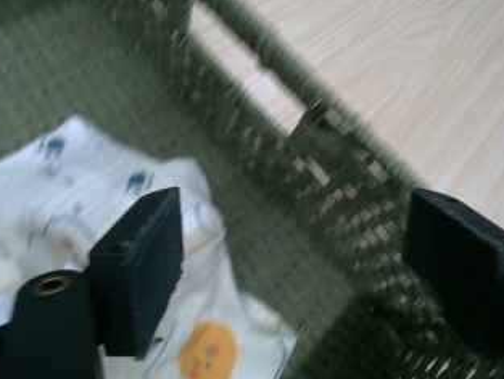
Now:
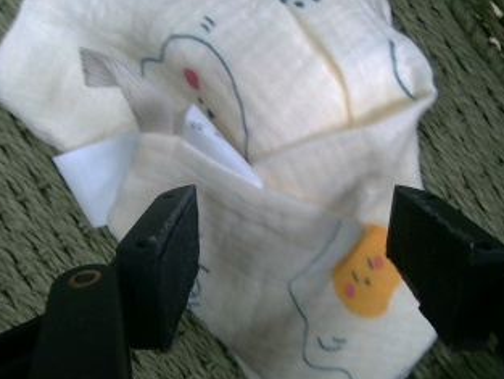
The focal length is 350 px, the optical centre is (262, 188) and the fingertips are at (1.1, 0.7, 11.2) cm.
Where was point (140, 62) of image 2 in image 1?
[28, 238]
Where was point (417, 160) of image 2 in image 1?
[231, 273]
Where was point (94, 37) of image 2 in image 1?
out of view
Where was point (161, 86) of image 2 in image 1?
[44, 253]
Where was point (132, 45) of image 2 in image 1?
[21, 228]
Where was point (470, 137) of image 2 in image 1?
[274, 251]
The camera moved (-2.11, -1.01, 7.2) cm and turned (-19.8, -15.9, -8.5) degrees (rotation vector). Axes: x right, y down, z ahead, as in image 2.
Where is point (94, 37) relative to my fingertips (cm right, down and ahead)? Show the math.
Same point in image 1: out of view, so can't triangulate
Depth ≈ 14.5 cm
Right of the camera = (x − centre x) × depth ÷ focal length = (94 − 262) × 14.5 ÷ 350 = -7.0 cm
Down from the camera = (y − centre y) × depth ÷ focal length = (37 − 188) × 14.5 ÷ 350 = -6.3 cm
From the fingertips = (right, down, depth) − fingertips = (-7.0, -6.3, 14.5) − (1.1, 0.7, 11.2) = (-8.1, -7.0, 3.3) cm
Would the fingertips close on that exact spot? no
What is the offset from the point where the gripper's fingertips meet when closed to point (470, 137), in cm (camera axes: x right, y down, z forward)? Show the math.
Same point in image 1: (274, 251)
Lens distortion: small
Without the rotation = (274, 251) rotated by (19.8, 15.9, 8.5) degrees = (374, 137)
Parallax in x = 374 − 470 = -96 px
Pixels from centre = 374 − 262 = 112 px
Depth = (focal length × move right − pixels from centre × move ahead) ÷ parallax = (350 × (-2.11) − 112 × 7.2) ÷ (-96) = (-738.5 − 806.4) ÷ (-96) = -1544.9 ÷ (-96) = 16.1 cm
Right of the camera = (x − centre x) × depth ÷ focal length = (470 − 262) × 16.1 ÷ 350 = 9.6 cm
Down from the camera = (y − centre y) × depth ÷ focal length = (137 − 188) × 16.1 ÷ 350 = -2.3 cm
From the fingertips = (right, down, depth) − fingertips = (9.6, -2.3, 16.1) − (1.1, 0.7, 11.2) = (8.5, -3.0, 4.9) cm
Would the fingertips close on that exact spot? no
